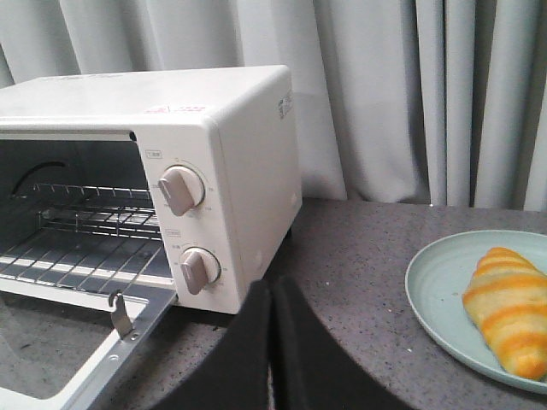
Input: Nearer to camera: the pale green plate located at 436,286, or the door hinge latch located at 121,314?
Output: The door hinge latch.
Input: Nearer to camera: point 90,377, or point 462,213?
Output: Point 90,377.
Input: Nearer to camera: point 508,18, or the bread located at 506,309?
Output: The bread located at 506,309.
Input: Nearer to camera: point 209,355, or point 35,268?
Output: Point 209,355.
